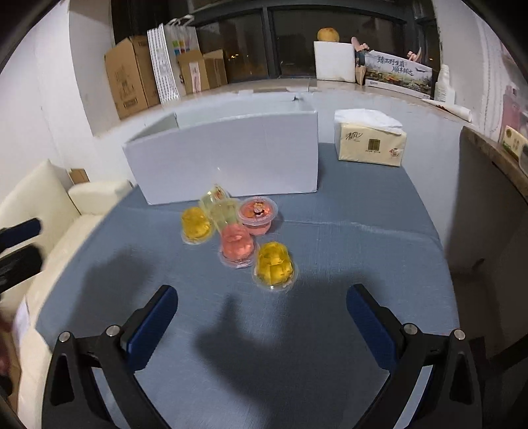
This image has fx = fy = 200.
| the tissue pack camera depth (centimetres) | 29.9 |
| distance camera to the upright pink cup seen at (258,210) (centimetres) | 21.9 |
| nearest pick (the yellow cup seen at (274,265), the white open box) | yellow cup |
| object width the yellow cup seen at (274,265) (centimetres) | 3.3 |
